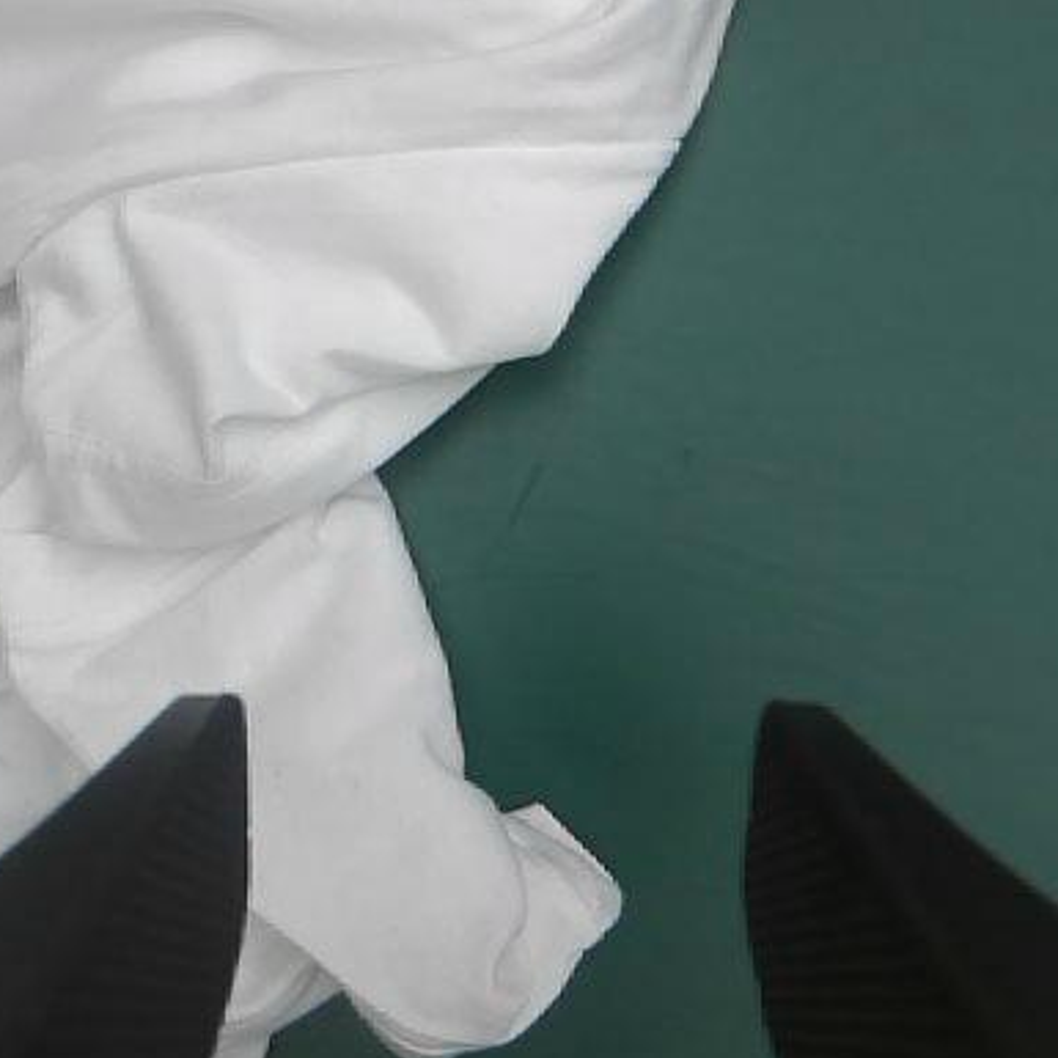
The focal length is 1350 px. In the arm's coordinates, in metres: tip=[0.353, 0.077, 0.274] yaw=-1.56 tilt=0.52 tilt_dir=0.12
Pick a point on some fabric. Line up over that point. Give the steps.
Fabric: pixel (56, 243)
Where the gripper would land: (538, 706)
Error right in the picture: about -0.106 m
Error up in the picture: about 0.099 m
Picture right, in the arm's axes = (cos(yaw), sin(yaw)) = (cos(-1.56), sin(-1.56)) = (0.011, -1.000)
Picture up, in the arm's axes = (-sin(yaw), cos(yaw)) = (1.000, 0.011)
Move = error right * picture right + error up * picture up = -0.106 * (0.011, -1.000) + 0.099 * (1.000, 0.011) = (0.098, 0.107) m
New position = tip + move = (0.353, 0.077) + (0.098, 0.107) = (0.451, 0.184) m
Length of the move = sqrt(0.098^2 + 0.107^2) = 0.145 m
Already lined up (within 0.02 m)? 0.145 >= 0.02, so no
